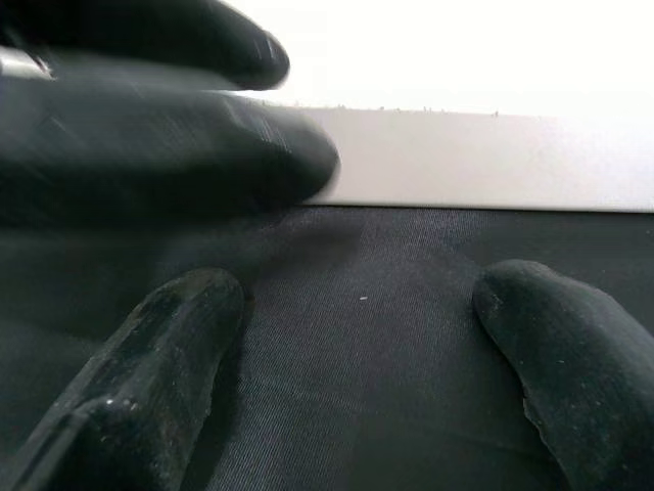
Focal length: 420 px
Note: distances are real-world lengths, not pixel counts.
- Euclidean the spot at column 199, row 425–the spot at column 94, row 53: 8.6 cm
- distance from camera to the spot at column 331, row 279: 10.9 cm
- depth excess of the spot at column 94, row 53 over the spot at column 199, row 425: 2.2 cm
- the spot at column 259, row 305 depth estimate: 10.6 cm
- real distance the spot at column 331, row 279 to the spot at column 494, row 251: 4.5 cm
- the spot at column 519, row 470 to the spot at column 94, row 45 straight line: 13.2 cm
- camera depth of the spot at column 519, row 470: 8.3 cm
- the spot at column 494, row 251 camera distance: 11.2 cm
